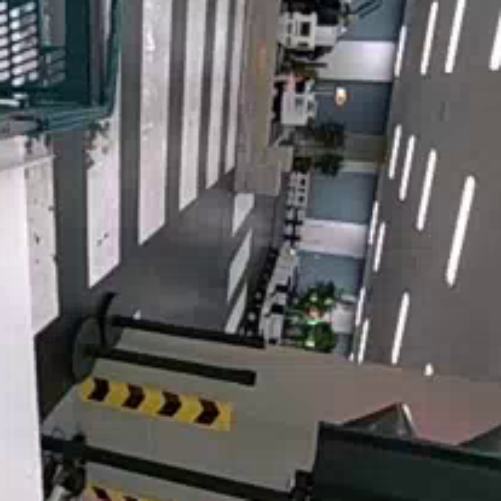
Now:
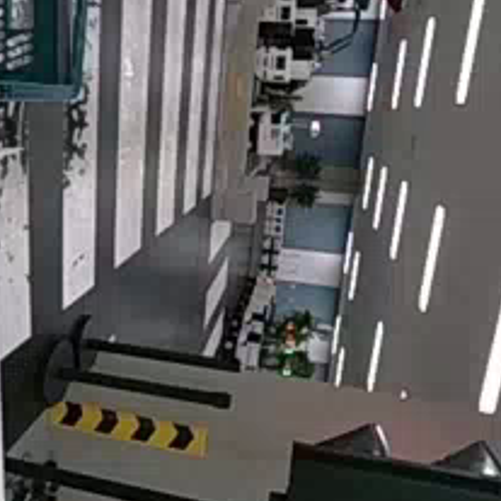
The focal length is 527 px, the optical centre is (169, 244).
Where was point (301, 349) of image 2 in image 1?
[324, 320]
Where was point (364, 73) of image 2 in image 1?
[392, 37]
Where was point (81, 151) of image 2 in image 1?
[103, 129]
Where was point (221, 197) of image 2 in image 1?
[244, 170]
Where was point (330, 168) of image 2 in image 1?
[355, 136]
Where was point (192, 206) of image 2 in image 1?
[215, 180]
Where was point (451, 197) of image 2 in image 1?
[483, 167]
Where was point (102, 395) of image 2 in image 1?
[129, 372]
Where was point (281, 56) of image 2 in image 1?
[306, 22]
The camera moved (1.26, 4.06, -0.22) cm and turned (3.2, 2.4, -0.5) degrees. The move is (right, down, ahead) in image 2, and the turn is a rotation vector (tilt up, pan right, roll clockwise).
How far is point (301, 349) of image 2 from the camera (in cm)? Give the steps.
In image 1: (324, 320)
Lens distortion: small
Corrected for the turn = (324, 320) rotated by (-3.2, -2.4, 0.5) degrees = (301, 351)
Parallax in y = 351 - 349 = 2 px, too small to triangulate
Depth ~ 1068.0 cm
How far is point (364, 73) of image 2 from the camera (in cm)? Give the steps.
In image 1: (392, 37)
Lens distortion: small
Corrected for the turn = (392, 37) rotated by (-3.2, -2.4, 0.5) degrees = (364, 75)
Parallax in y = 75 - 73 = 2 px, too small to triangulate
Depth ~ 1308.5 cm
